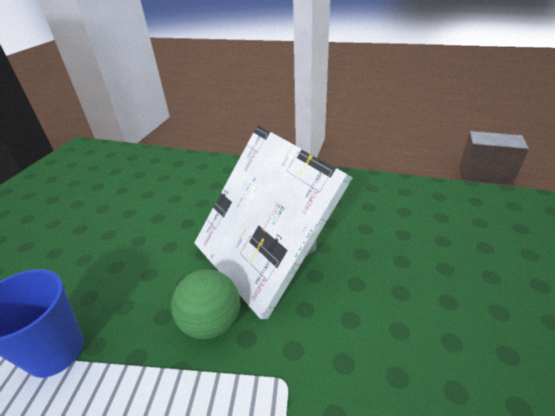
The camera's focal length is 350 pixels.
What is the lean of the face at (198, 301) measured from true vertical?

around 56 degrees

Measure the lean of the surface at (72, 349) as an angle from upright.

around 8 degrees

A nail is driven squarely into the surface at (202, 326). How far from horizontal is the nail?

around 15 degrees

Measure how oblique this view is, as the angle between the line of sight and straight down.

around 52 degrees

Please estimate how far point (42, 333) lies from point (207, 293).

around 13.8 cm

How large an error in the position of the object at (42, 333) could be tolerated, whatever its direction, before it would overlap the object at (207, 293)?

around 9.0 cm

